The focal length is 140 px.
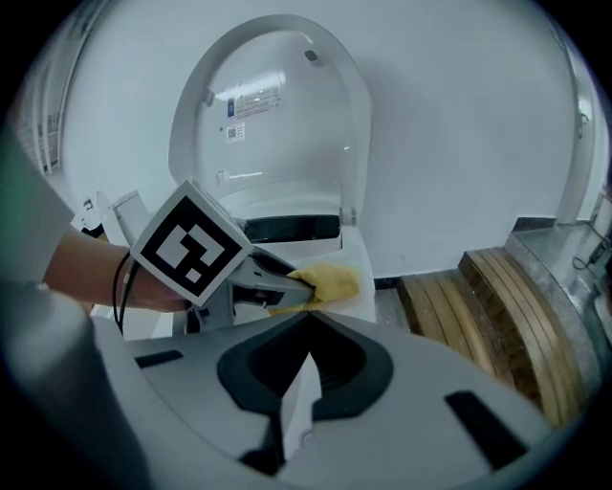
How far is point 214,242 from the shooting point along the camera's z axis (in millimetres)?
85

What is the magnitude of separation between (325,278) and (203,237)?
0.143 metres

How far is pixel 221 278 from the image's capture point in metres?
0.093

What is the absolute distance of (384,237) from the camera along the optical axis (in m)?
0.510

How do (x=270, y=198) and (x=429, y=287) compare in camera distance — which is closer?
(x=270, y=198)

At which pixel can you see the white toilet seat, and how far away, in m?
[361,257], 0.224 m

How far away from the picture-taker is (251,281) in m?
0.119

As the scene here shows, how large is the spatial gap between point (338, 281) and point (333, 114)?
29.4 centimetres

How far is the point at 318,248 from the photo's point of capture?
0.244m

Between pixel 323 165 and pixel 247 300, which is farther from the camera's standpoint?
pixel 323 165

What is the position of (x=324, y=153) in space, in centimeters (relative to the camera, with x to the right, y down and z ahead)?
(2.9, -17.0, 25.5)

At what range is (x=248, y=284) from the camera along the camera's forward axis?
0.372 feet

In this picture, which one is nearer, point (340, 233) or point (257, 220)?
point (340, 233)

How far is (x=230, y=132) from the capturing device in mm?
258

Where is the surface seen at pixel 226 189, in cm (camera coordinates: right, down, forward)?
(-20.4, -12.6, 31.4)

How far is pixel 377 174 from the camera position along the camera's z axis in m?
0.393

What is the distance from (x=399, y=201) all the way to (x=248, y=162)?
461mm

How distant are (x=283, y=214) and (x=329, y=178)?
116mm
